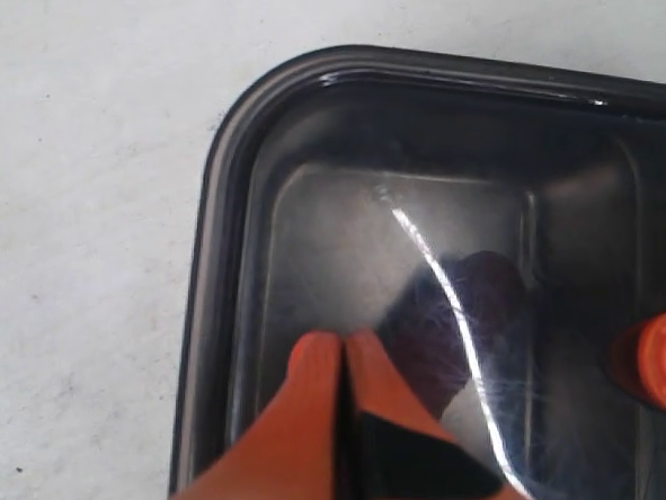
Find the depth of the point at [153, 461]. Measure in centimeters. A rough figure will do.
18 cm
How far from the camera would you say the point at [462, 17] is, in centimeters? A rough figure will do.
20 cm
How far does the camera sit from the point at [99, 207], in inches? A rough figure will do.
7 in
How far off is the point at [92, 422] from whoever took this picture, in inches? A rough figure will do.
7 in
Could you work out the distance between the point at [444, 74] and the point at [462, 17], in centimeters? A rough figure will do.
8 cm
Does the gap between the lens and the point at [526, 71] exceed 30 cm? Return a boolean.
false
